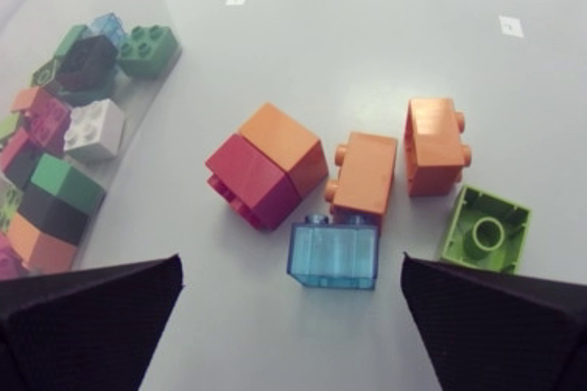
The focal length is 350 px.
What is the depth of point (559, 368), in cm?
3.6
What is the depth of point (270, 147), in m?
0.142
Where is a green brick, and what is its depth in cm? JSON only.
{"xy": [489, 221], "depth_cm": 12.0}
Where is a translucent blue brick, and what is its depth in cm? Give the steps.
Location: (333, 248)
Opposite edges: (289, 249), (378, 254)
Size in pixels = sqrt((378 - 289)^2 + (254 - 249)^2) = 89 px
True size: about 3.1 cm
Depth = focal length * true size / size in pixels = 350 * 3.1 / 89 = 12.2 cm
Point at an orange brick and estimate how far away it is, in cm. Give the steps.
Location: (276, 133)
Opposite edges: (273, 161), (307, 129)
Size in pixels = sqrt((307 - 273)^2 + (161 - 129)^2) = 47 px
True size: about 1.9 cm
Depth = focal length * true size / size in pixels = 350 * 1.9 / 47 = 14.1 cm
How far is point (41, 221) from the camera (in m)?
0.141
